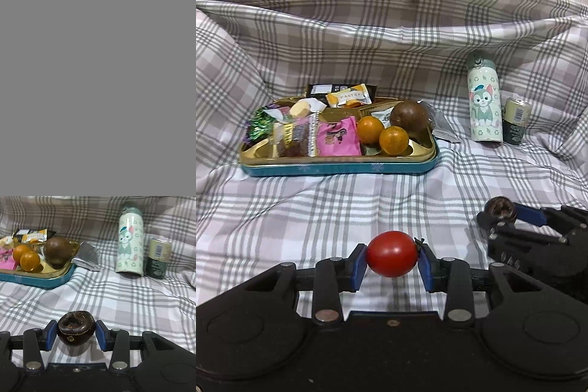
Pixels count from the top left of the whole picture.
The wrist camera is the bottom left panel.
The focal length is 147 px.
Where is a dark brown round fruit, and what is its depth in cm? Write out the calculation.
Position in the image: (76, 328)
Edges: (76, 310), (76, 346)
Span in the image = 346 - 310 = 36 px
Physical span ≈ 3.5 cm
Depth = focal length * physical span / span in the image = 147 * 3.5 / 36 = 14.3 cm
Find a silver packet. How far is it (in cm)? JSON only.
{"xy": [87, 256], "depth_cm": 34.2}
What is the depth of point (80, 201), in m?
0.331
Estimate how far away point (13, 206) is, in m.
0.390
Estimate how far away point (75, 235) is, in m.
0.429
